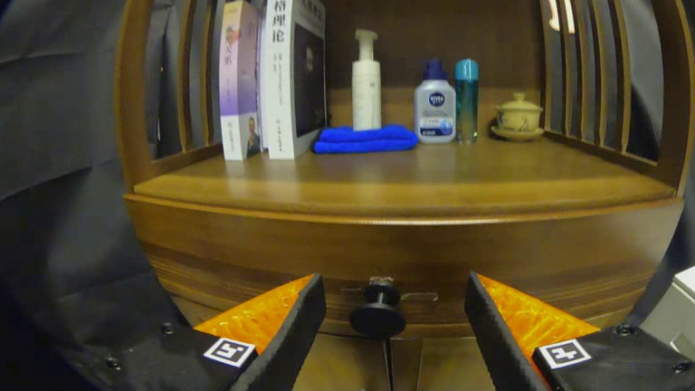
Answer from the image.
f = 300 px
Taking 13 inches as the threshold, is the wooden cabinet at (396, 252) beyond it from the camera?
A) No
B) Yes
A) No
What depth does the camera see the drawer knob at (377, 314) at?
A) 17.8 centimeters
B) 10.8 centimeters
A) 17.8 centimeters
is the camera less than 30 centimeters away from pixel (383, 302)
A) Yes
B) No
A) Yes
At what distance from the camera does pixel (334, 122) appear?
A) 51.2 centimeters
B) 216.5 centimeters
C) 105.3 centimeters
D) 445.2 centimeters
A) 51.2 centimeters
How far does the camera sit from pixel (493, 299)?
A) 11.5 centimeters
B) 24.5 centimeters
A) 11.5 centimeters
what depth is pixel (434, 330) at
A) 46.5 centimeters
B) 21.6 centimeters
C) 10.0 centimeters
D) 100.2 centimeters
B) 21.6 centimeters
